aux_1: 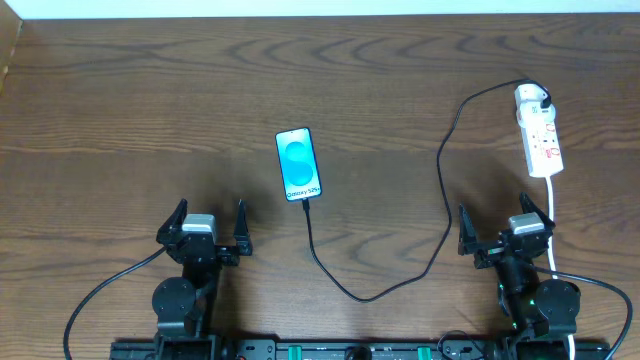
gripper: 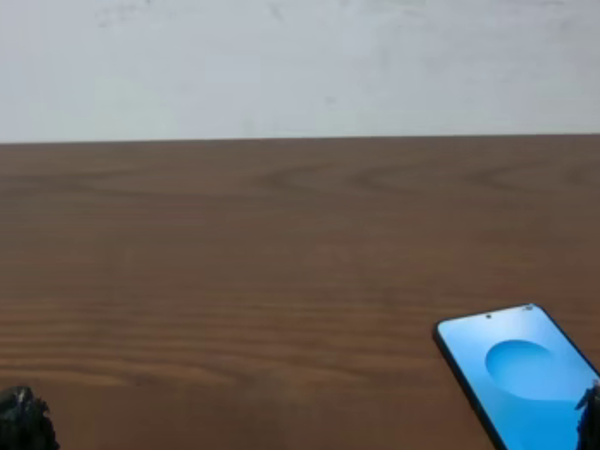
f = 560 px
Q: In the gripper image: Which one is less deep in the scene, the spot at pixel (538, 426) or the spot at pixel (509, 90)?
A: The spot at pixel (538, 426).
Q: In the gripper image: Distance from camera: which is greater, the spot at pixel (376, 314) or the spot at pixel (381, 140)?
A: The spot at pixel (381, 140).
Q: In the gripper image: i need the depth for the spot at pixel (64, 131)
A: 24.1 in.
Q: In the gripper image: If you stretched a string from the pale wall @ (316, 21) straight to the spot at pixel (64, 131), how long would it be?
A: 11.6 in.
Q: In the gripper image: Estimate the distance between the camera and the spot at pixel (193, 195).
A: 20.1 in.
